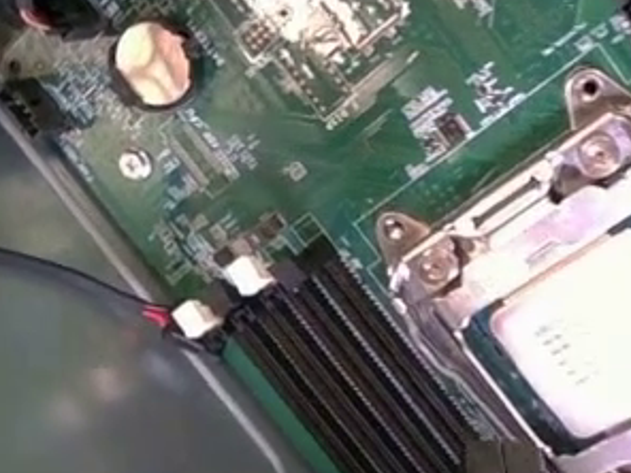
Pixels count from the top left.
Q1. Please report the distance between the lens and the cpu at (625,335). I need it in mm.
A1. 181 millimeters

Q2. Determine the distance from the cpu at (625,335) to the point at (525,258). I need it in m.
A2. 0.028 meters

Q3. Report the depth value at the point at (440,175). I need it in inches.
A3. 7.7 inches

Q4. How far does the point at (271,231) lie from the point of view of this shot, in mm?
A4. 215 millimeters

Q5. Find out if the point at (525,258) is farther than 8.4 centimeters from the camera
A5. yep

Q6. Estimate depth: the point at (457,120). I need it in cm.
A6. 18.9 centimeters

